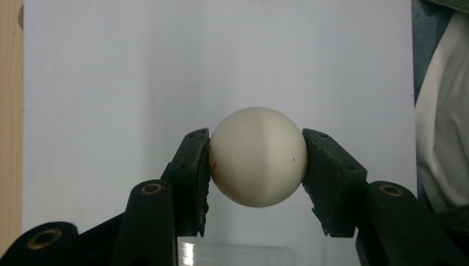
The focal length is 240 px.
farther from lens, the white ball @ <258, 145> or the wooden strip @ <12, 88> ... The wooden strip
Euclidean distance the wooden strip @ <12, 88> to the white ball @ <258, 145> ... 19 in
